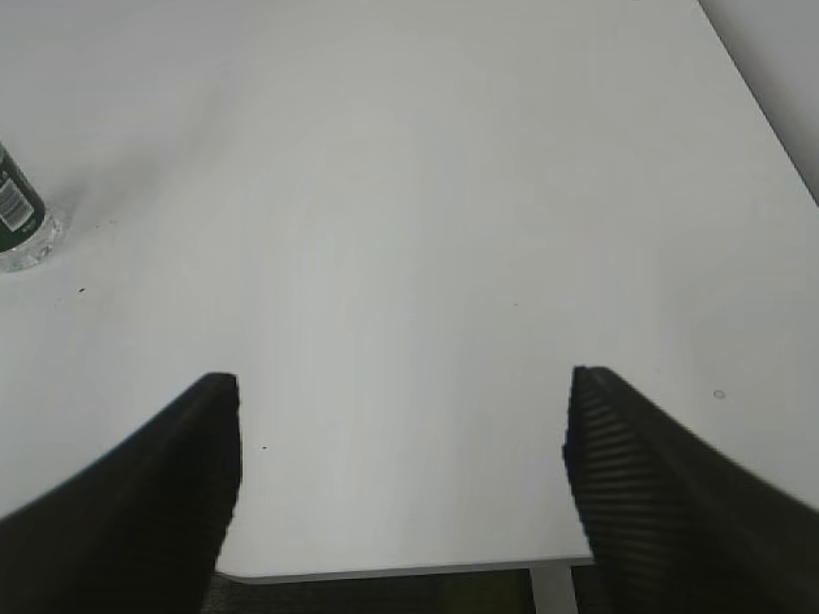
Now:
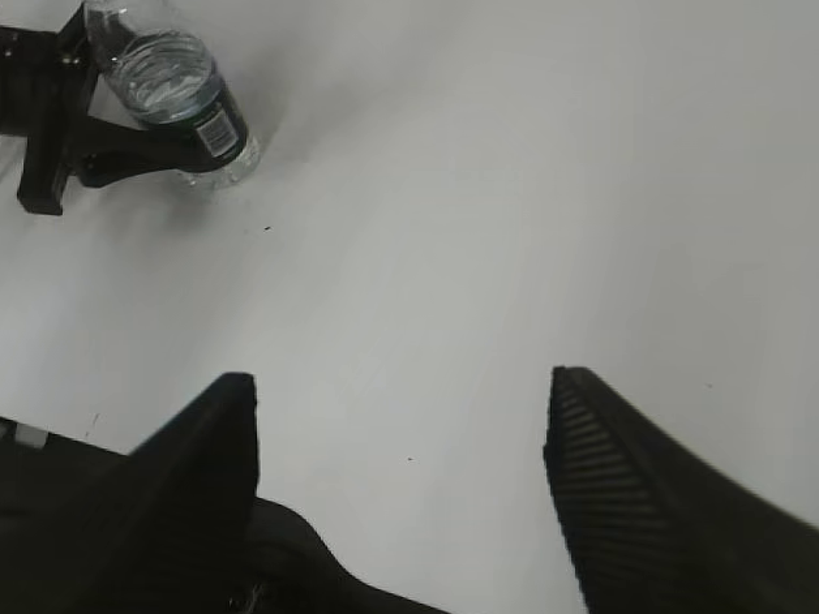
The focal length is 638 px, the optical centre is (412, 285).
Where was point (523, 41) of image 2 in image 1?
[302, 95]
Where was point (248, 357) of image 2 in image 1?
[78, 412]
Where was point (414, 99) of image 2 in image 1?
[211, 156]
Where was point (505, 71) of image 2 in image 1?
[291, 119]
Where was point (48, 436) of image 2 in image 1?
out of view
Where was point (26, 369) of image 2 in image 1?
out of view
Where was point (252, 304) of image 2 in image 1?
[74, 361]
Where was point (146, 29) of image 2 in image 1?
out of view
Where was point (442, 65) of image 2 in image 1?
[233, 125]
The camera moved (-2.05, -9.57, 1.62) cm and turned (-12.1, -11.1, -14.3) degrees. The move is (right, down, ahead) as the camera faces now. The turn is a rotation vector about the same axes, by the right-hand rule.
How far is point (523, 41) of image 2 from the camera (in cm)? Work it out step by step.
Match in image 1: (302, 95)
Lens distortion: small
Without the rotation = (302, 95) rotated by (12.1, 11.1, 14.3) degrees = (494, -69)
Disparity in y = -69 − 41 = -110 px
Pixels from centre = -69 − 285 = -354 px
Depth = (focal length × move down − pixels from centre × move ahead) ÷ disparity = (638 × (-9.57) − (-354) × 1.62) ÷ (-110) = (-6105.66 − (-573.48)) ÷ (-110) = -5532.18 ÷ (-110) = 50.3 cm
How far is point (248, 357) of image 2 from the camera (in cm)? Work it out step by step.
Match in image 1: (78, 412)
Lens distortion: small
Without the rotation = (78, 412) rotated by (12.1, 11.1, 14.3) degrees = (221, 208)
Disparity in y = 208 − 357 = -149 px
Pixels from centre = 208 − 285 = -77 px
Depth = (focal length × move down − pixels from centre × move ahead) ÷ disparity = (638 × (-9.57) − (-77) × 1.62) ÷ (-149) = (-6105.66 − (-124.74)) ÷ (-149) = -5980.92 ÷ (-149) = 40.1 cm
